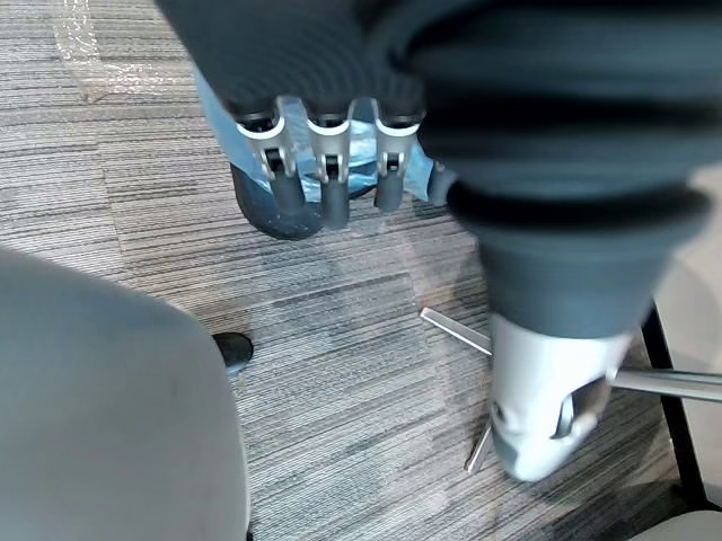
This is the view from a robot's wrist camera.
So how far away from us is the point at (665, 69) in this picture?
Approx. 0.036 m.
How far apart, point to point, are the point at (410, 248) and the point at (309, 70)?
Approx. 0.635 m.
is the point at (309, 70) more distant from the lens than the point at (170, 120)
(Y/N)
N.
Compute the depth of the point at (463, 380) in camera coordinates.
Approx. 0.699 m.
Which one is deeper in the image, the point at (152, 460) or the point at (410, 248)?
The point at (410, 248).
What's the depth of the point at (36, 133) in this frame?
Approx. 0.495 m.
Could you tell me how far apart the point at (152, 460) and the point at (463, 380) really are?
Approx. 0.661 m.
